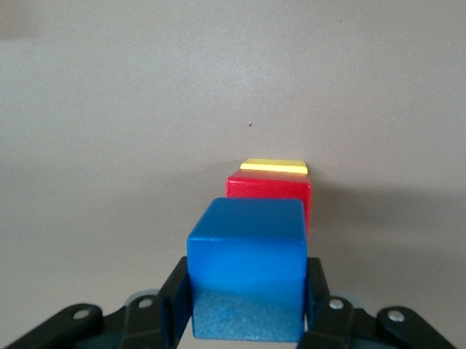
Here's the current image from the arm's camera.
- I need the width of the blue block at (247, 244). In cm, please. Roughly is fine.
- 5 cm or so.
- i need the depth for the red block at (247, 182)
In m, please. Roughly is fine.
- 0.19 m.
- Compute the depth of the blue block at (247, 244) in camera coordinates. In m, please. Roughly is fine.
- Roughly 0.13 m from the viewpoint.
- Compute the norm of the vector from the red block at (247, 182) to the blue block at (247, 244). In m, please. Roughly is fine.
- Close to 0.06 m.
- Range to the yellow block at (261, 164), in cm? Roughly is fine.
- I'd estimate 26 cm.
